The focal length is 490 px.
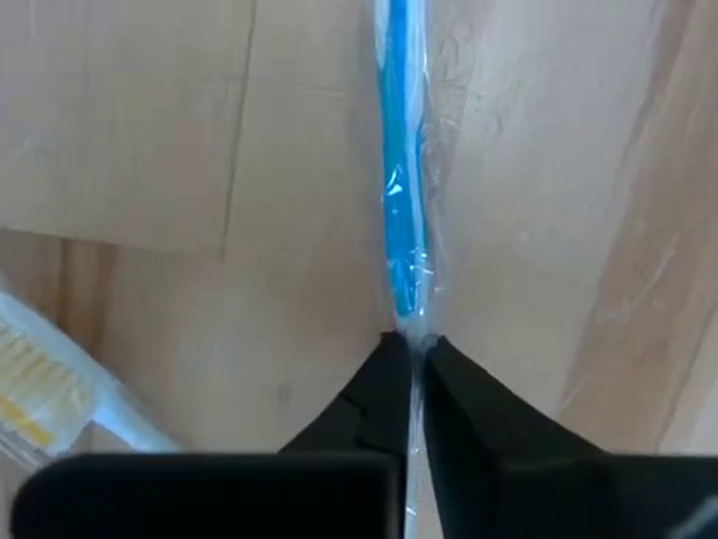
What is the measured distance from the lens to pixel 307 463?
35 millimetres

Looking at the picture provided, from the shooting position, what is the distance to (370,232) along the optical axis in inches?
4.19

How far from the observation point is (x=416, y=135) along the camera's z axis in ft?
0.330

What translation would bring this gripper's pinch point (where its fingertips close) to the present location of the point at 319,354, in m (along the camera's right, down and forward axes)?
(-0.022, 0.001, 0.005)

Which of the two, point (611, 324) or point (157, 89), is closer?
point (157, 89)

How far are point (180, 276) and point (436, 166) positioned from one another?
59mm

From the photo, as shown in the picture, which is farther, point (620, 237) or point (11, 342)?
point (620, 237)

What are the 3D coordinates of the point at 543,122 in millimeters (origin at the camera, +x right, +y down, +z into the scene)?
(40, -32, 104)

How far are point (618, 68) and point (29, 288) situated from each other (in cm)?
13.2

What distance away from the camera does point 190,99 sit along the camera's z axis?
95 millimetres

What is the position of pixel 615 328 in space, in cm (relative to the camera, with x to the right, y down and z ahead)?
(6.5, 1.5, 12.1)

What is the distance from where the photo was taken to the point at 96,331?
0.347 ft

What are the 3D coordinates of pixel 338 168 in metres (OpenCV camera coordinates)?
(-0.004, -0.021, 0.102)

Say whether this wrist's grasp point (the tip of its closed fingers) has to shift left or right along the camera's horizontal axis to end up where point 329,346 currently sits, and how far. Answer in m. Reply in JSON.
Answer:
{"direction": "left", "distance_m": 0.019}

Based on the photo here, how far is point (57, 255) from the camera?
100 mm

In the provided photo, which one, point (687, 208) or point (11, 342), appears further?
point (687, 208)

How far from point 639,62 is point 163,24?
0.318 feet

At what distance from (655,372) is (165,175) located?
0.425 ft

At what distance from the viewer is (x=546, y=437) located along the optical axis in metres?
0.061

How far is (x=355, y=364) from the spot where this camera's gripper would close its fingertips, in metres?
0.015

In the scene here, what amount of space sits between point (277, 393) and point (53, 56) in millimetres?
82

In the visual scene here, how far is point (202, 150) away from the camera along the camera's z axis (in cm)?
9.8

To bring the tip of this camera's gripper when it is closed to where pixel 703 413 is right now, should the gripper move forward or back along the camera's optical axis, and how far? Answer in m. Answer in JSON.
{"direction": "forward", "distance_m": 0.024}

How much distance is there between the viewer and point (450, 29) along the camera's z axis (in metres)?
0.096
